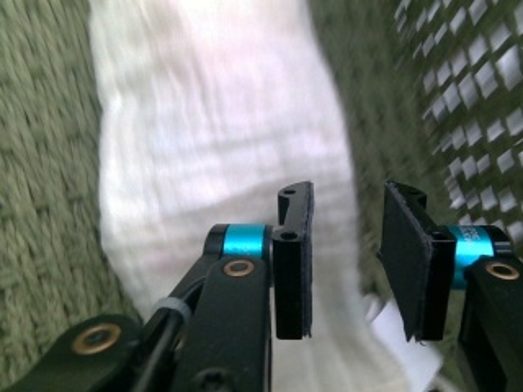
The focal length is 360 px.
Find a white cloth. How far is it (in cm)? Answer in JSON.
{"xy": [223, 124], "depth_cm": 11.9}
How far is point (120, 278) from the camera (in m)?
0.125
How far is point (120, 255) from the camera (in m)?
0.125
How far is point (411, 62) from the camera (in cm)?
15.4
